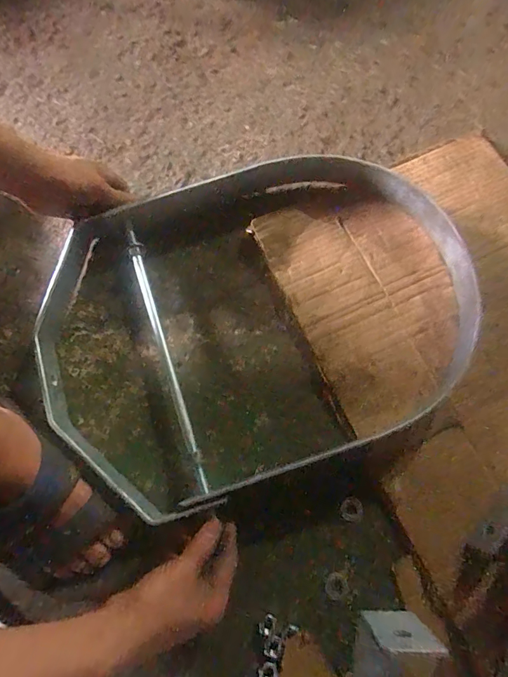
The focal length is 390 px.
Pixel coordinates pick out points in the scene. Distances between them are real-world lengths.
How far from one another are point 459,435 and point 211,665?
365 mm

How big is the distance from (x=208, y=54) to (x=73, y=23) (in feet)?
0.75

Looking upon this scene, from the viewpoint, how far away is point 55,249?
1.781 feet

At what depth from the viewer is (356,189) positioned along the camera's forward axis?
0.53 m

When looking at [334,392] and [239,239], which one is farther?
[239,239]

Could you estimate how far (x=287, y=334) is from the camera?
0.49 m

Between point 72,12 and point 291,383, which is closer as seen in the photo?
point 291,383

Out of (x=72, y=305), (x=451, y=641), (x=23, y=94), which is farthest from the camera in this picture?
(x=23, y=94)

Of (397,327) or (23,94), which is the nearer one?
(397,327)

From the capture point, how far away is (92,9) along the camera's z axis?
64.6 cm

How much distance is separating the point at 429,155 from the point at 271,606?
0.62 m

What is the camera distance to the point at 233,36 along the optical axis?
626 millimetres

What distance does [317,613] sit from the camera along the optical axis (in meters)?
0.41

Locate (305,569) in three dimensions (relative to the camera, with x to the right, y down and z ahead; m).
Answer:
(0.056, 0.254, 0.429)

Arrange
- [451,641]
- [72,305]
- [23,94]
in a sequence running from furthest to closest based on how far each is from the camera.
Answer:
[23,94] > [72,305] > [451,641]

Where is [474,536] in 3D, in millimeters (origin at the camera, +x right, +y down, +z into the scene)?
(242, 218, 429)

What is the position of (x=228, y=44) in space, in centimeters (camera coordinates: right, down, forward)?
(-4.1, -46.9, 62.4)

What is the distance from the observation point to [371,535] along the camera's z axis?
43.2 cm

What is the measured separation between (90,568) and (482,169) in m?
0.71

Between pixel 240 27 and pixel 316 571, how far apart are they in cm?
79.2

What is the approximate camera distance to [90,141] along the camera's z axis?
0.59m

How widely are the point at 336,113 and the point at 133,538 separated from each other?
2.087ft

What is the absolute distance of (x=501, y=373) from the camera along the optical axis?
1.594ft
